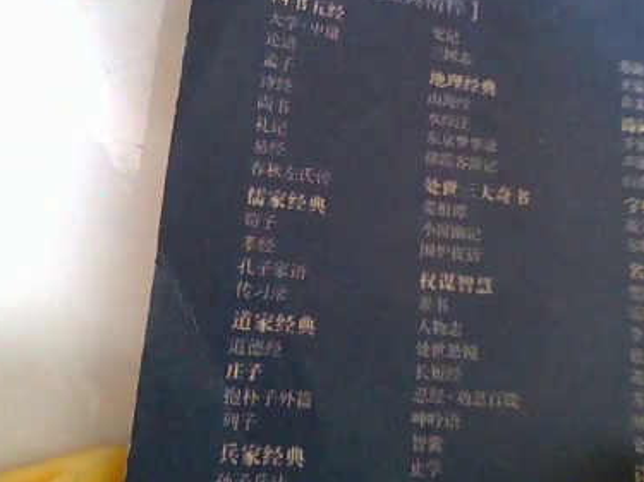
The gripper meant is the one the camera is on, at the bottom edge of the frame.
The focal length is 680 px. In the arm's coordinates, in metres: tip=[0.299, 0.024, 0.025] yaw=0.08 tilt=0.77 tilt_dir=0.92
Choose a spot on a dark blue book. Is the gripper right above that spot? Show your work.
Dark blue book: pixel (540, 242)
Spot straight below the gripper: (408, 475)
Error right in the image ≈ 0.022 m
Error up in the image ≈ 0.033 m
Image right, in the arm's axes = (cos(yaw), sin(yaw)) = (cos(0.08), sin(0.08)) = (0.997, 0.080)
Image up, in the arm's axes = (-sin(yaw), cos(yaw)) = (-0.080, 0.997)
Move = error right × image right + error up × image up = 0.022 × (0.997, 0.080) + 0.033 × (-0.080, 0.997) = (0.019, 0.035) m
New position = tip + move = (0.299, 0.024) + (0.019, 0.035) = (0.318, 0.059) m
Length of the move = √(0.019² + 0.035²) = 0.040 m
Lined up (within 0.02 m)? 0.040 ≥ 0.02, so no
